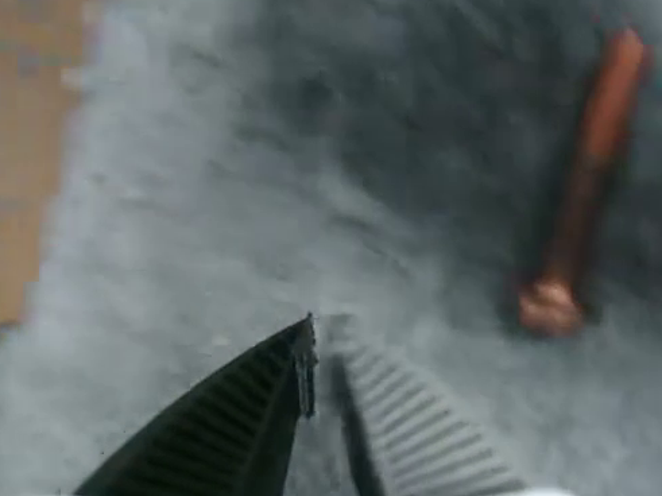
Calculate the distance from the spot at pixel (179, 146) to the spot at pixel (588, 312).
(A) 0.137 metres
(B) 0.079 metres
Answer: (A) 0.137 metres
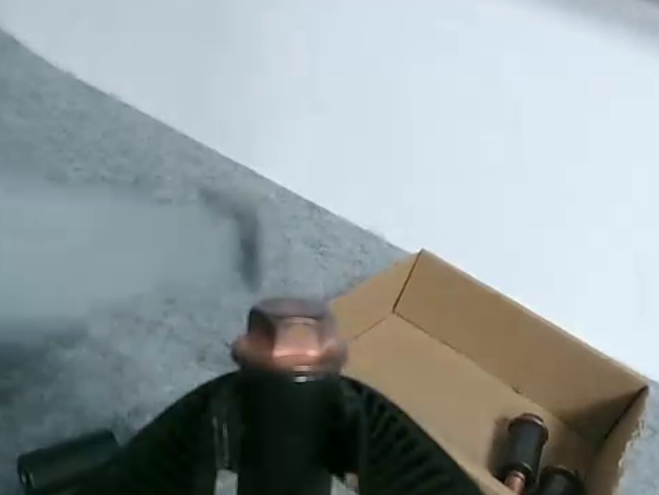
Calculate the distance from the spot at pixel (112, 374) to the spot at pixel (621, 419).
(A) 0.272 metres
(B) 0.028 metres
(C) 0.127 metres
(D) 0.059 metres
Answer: (A) 0.272 metres
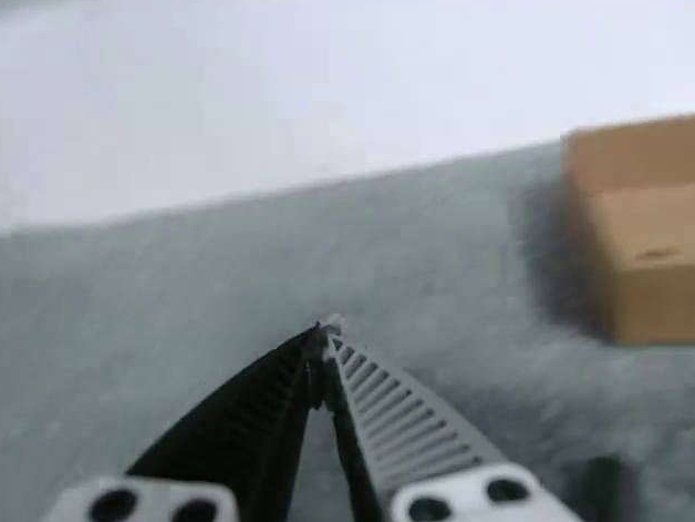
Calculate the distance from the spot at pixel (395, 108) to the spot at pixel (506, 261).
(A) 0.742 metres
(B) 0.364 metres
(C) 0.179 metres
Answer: (C) 0.179 metres
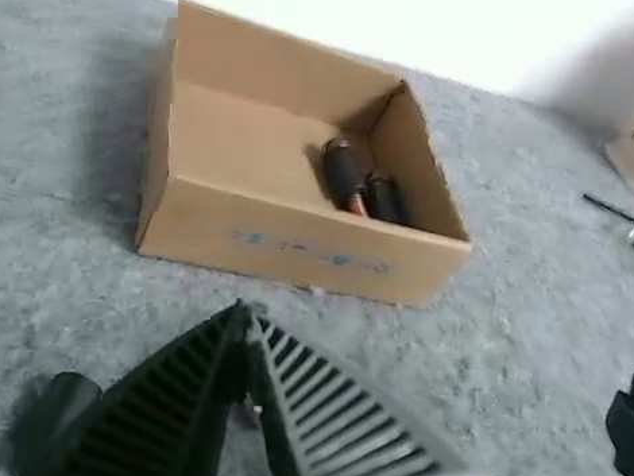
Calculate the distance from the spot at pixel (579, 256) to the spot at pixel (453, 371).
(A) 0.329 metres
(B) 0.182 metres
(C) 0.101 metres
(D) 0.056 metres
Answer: (B) 0.182 metres
